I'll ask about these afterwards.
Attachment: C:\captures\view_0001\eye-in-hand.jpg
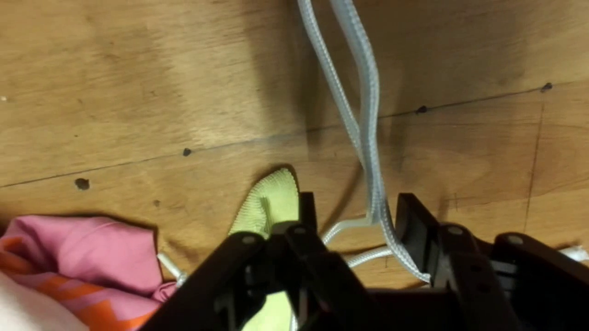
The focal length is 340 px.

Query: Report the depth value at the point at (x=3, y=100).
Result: 19.9 centimetres.
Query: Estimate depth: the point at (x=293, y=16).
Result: 17.5 centimetres.
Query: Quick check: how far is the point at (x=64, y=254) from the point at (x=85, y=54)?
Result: 13.8 centimetres.
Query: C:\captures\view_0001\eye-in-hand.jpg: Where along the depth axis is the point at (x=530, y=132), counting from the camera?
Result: 20.5 centimetres.
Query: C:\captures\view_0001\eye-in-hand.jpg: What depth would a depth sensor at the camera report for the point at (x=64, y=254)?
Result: 23.2 centimetres.
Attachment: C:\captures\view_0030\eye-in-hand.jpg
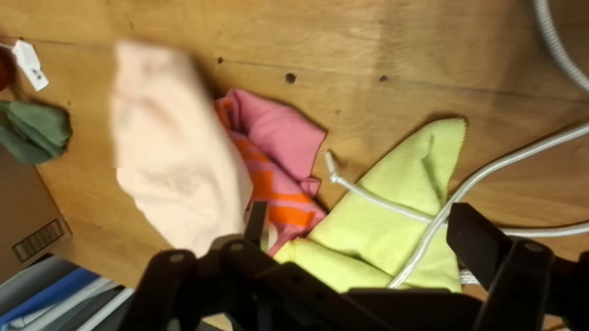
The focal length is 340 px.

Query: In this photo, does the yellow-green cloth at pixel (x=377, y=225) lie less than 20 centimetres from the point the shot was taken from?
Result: No.
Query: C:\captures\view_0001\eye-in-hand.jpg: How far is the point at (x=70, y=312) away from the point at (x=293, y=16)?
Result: 24.3 centimetres.
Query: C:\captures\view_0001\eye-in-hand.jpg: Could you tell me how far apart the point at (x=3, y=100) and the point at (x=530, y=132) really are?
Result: 31.6 centimetres.
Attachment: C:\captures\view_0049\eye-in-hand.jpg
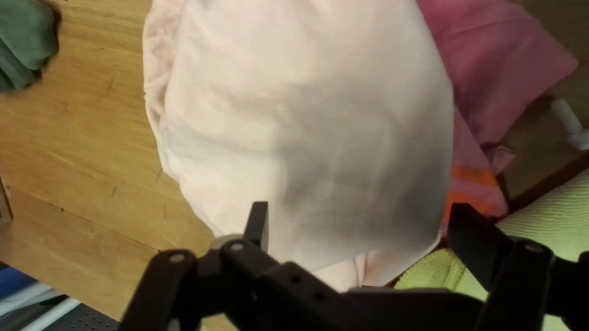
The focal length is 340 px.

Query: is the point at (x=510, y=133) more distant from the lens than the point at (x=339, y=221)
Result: Yes.
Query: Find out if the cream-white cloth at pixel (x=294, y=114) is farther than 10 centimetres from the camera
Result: Yes.
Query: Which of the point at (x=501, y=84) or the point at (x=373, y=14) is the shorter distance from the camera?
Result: The point at (x=373, y=14).
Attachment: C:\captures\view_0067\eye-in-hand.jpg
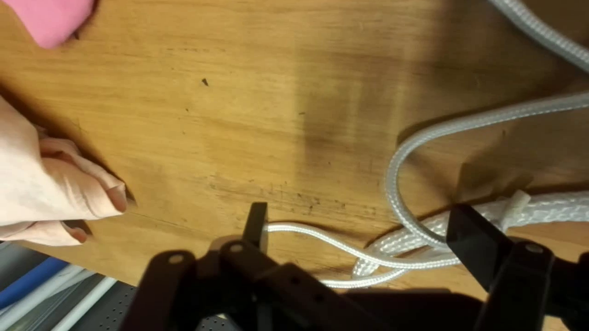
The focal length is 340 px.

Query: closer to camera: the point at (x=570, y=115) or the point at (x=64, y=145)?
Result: The point at (x=570, y=115).
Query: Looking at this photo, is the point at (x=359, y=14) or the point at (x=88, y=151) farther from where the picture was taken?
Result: The point at (x=88, y=151).
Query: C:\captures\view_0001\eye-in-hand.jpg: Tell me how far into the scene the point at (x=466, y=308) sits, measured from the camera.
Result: 7.8 centimetres.
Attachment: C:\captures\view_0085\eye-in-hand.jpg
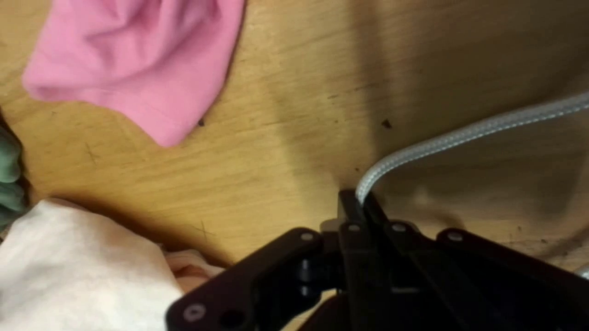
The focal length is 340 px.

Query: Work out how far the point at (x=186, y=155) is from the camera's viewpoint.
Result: 19.2 centimetres.
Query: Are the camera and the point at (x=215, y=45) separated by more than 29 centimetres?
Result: No.
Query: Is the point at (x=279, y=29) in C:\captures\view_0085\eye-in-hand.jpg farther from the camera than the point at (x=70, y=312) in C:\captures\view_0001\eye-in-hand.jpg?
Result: No.
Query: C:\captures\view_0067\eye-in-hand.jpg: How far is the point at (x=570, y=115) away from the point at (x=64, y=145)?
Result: 33.6 centimetres.
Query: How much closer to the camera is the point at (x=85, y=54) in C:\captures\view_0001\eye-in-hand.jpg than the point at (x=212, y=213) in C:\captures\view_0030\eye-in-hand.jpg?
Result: 10.7 centimetres.
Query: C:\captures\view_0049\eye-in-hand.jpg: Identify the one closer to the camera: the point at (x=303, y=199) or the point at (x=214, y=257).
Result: The point at (x=214, y=257).
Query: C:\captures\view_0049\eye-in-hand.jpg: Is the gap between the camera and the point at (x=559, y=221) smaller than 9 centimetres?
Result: No.
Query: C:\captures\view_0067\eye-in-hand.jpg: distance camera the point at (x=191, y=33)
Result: 18.2 centimetres.
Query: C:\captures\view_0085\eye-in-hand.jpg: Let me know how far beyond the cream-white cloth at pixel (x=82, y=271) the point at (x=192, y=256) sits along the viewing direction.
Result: 3.5 centimetres.
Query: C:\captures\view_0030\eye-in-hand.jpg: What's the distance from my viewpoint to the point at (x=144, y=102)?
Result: 30.2 centimetres.
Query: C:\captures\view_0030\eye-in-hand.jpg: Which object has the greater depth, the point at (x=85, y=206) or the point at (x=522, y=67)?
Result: The point at (x=85, y=206).
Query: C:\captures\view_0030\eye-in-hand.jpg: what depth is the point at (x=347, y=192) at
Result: 30.4 centimetres.
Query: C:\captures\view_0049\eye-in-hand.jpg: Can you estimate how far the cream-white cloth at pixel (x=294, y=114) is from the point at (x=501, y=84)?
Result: 11.1 centimetres.
